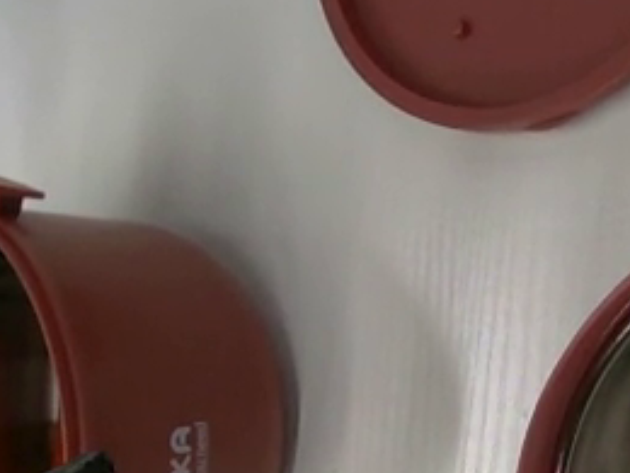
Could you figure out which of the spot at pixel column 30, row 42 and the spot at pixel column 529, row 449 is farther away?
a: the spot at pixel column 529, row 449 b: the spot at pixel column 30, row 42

b

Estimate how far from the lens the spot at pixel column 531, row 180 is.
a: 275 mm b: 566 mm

a

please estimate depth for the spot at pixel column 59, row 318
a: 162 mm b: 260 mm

b

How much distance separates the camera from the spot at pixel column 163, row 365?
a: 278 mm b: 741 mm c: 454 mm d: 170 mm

a

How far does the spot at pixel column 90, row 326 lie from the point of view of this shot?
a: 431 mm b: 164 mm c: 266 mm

c

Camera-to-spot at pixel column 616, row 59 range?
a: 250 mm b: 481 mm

a

